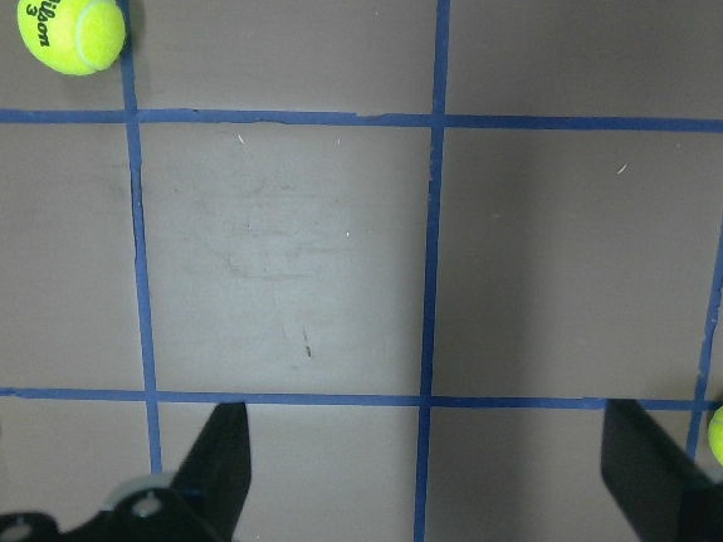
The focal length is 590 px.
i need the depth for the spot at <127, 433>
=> The camera is 52.8 cm from the spot at <127, 433>.
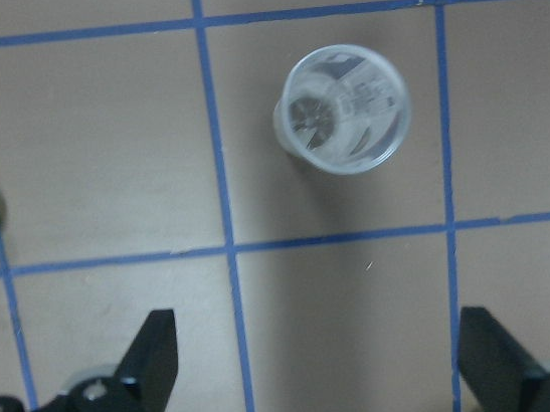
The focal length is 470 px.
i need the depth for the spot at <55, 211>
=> The camera is 49.2 cm from the spot at <55, 211>.
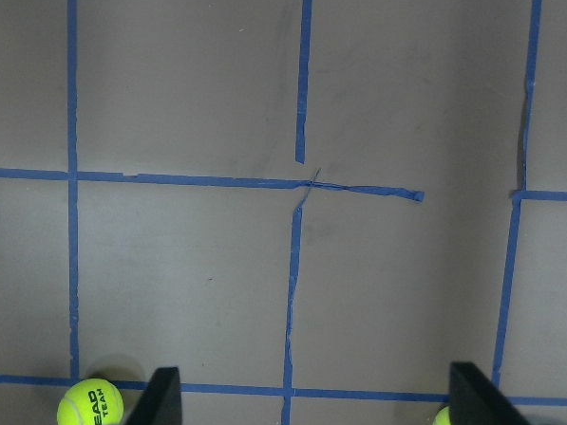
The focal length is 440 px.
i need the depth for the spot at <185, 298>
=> The camera is 49.3 cm from the spot at <185, 298>.
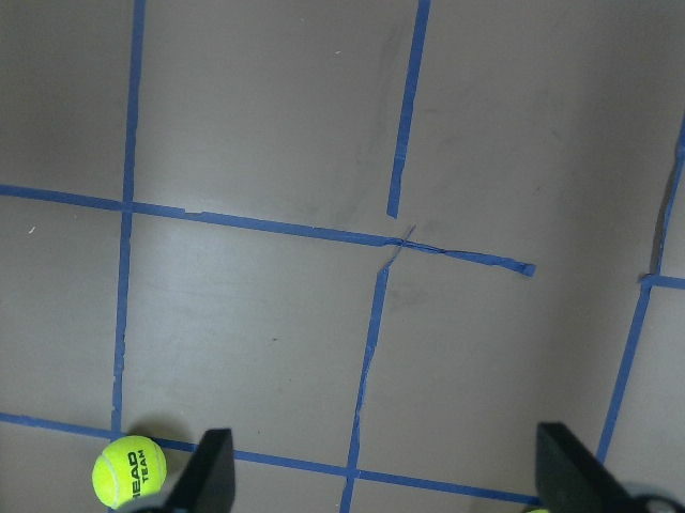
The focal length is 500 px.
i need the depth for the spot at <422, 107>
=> The camera is 43.4 cm from the spot at <422, 107>.
